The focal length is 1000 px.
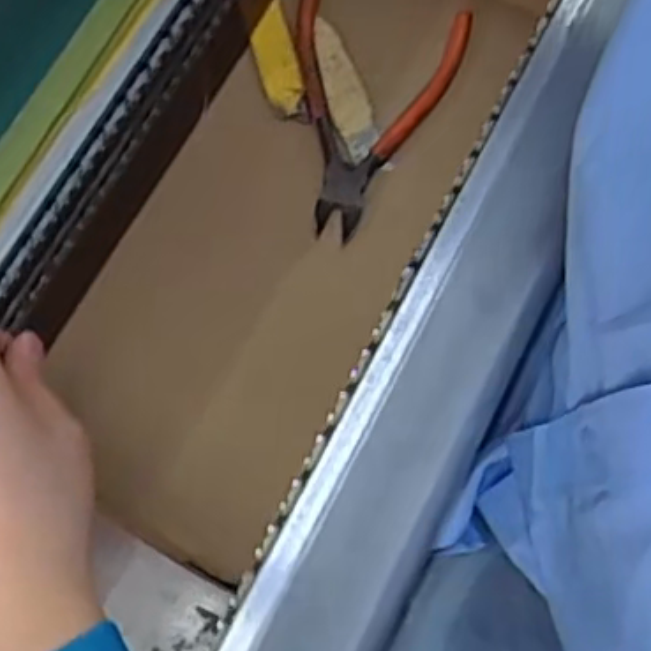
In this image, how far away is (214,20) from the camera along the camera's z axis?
0.47 meters

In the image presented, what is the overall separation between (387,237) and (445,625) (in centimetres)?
19.3

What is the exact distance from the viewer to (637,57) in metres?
0.32

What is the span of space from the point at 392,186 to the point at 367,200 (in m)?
0.02

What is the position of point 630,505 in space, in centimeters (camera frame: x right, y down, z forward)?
(9.6, 5.7, 33.0)

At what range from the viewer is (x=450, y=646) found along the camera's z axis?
479 mm

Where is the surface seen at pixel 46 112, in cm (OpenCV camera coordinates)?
(-11.3, -8.7, 39.6)

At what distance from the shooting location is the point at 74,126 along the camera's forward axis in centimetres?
40.5

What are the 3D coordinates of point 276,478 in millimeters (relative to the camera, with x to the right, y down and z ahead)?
(-24, 73, 474)

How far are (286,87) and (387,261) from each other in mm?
110

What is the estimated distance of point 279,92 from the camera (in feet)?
1.75

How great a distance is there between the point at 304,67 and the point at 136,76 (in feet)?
0.42

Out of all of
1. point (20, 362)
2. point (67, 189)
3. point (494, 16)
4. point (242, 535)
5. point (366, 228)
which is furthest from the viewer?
point (494, 16)

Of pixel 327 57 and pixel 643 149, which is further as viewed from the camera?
pixel 327 57

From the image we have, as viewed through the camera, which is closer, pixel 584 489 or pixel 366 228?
pixel 584 489

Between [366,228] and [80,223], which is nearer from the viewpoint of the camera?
[80,223]

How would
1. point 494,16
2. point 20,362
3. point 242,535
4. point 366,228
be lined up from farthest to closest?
point 494,16 > point 366,228 > point 242,535 > point 20,362

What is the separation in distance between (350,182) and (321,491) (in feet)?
0.67

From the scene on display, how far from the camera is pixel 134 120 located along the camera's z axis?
0.44 meters

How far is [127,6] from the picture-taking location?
41.8 centimetres

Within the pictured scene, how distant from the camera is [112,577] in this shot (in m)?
0.44

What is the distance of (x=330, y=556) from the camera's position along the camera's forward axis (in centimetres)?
35.5

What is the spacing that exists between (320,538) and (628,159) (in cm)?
16.4
